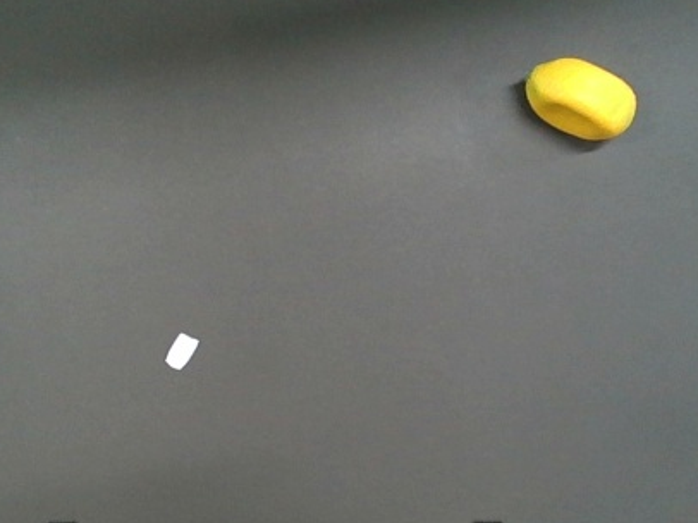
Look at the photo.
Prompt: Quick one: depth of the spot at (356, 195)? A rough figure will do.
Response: approx. 56 cm

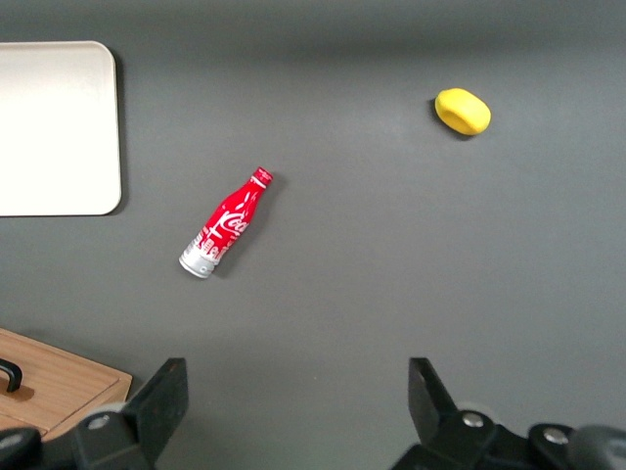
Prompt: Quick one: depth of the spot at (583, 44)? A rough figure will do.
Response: approx. 58 cm

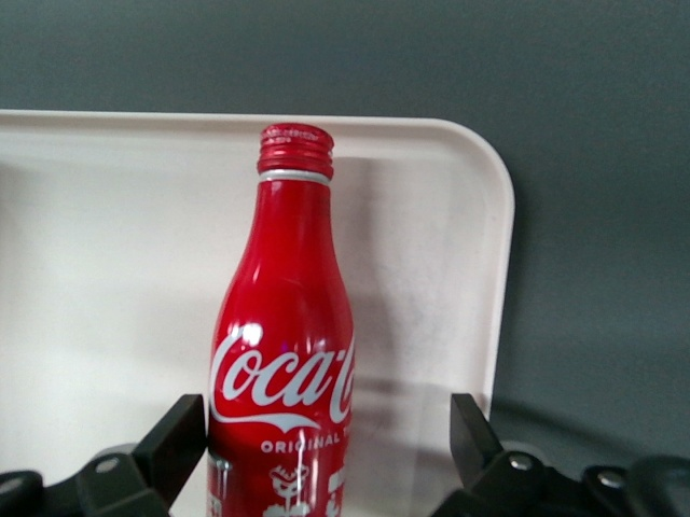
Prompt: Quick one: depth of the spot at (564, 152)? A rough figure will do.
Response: approx. 17 cm

